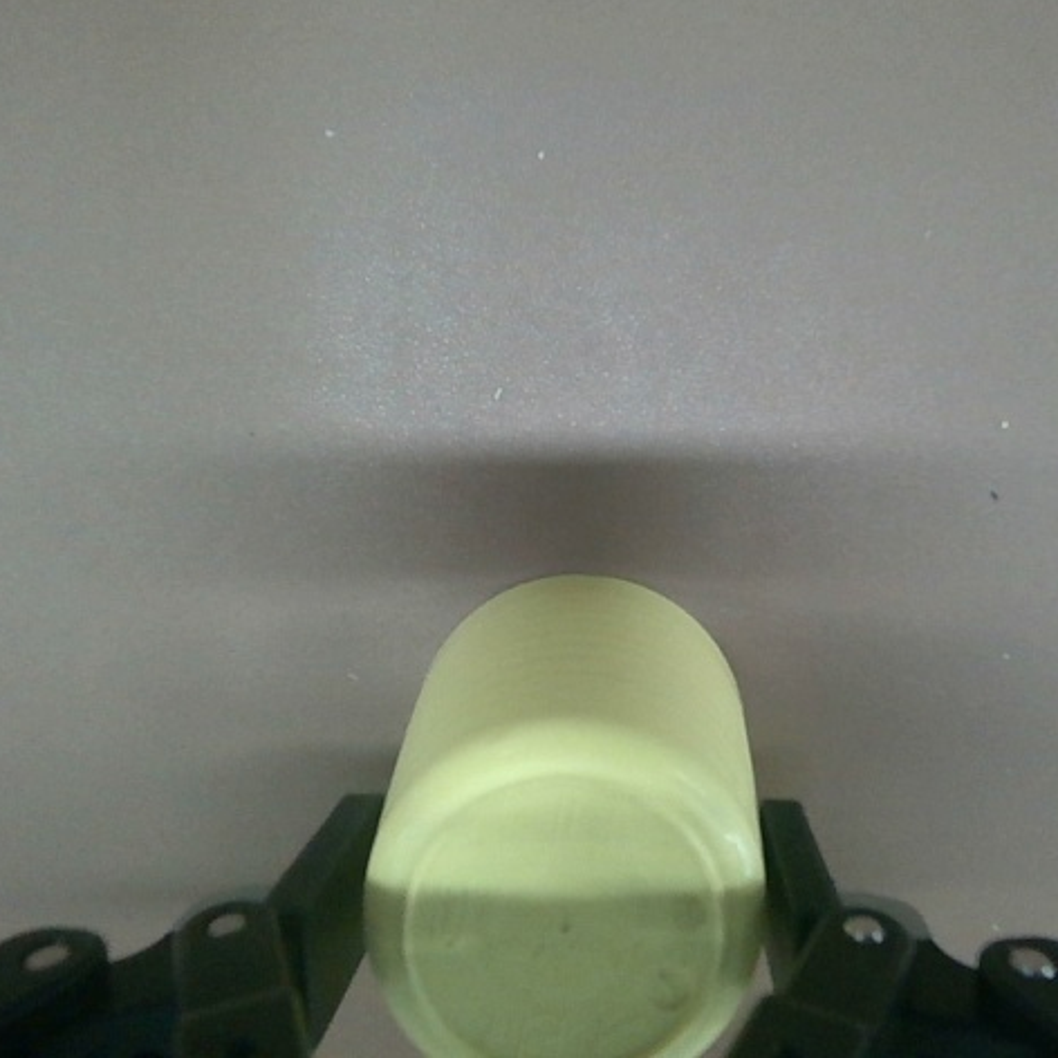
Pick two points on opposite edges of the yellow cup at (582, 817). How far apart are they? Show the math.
Real size: about 5.5 cm
Edge pixels: (382, 817), (756, 817)
Size in the image = 756 - 382 = 374 px
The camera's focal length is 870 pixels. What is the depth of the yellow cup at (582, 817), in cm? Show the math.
Depth = focal length * real size / size in the image = 870 * 5.5 / 374 = 12.8 cm
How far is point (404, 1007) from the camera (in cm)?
12.4
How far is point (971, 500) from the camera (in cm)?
19.9
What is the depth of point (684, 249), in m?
0.192
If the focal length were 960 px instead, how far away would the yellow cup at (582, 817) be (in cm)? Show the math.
Depth = focal length * real size / size in the image = 960 * 5.5 / 374 = 14.1 cm
